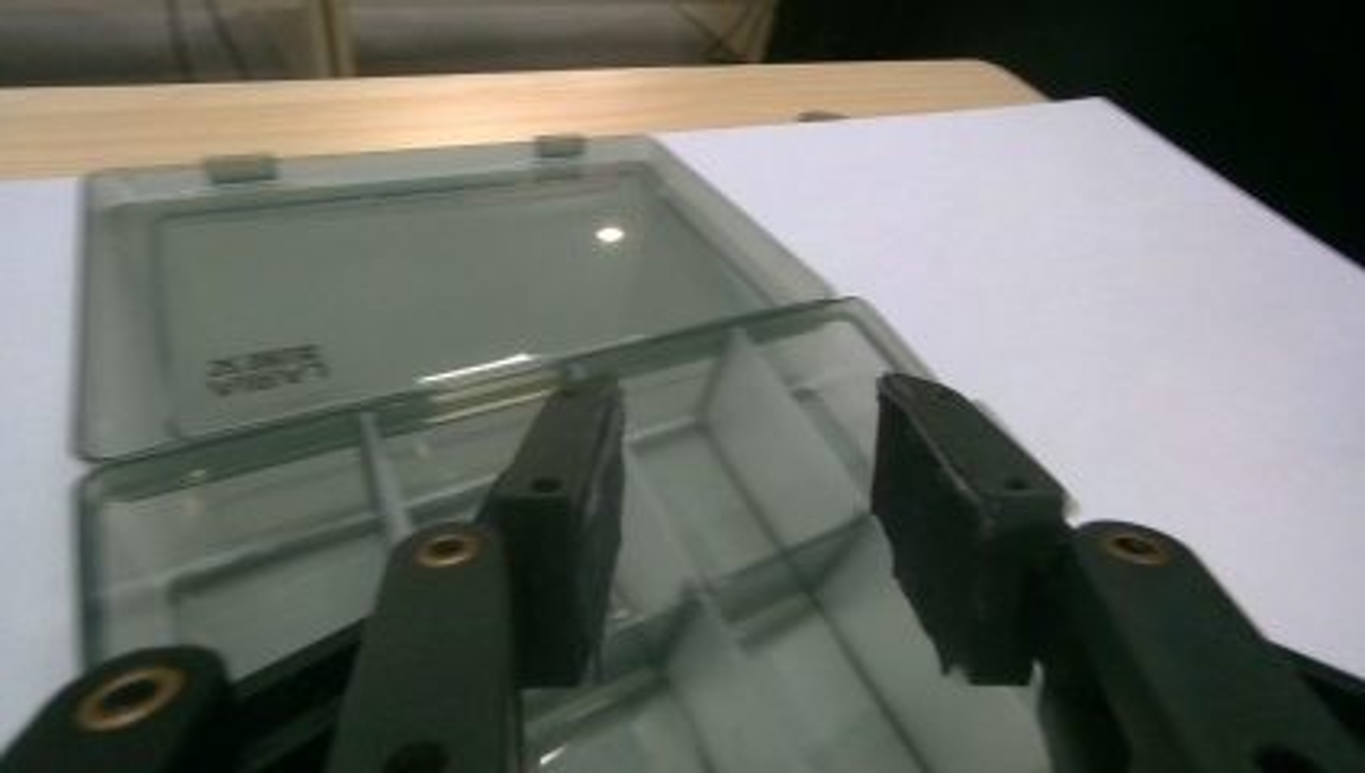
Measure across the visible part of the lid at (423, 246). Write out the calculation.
Real size: about 20.9 cm
Edges: (86, 320), (706, 185)
Size in pixels = sqrt((706 - 86)^2 + (320 - 185)^2) = 635 px
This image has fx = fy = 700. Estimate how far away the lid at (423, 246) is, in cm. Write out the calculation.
Depth = focal length * real size / size in pixels = 700 * 20.9 / 635 = 23.0 cm
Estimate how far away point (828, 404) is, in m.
0.236
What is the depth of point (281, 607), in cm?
15.7
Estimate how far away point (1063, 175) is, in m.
0.412
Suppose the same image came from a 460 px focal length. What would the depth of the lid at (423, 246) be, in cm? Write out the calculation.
Depth = focal length * real size / size in pixels = 460 * 20.9 / 635 = 15.1 cm
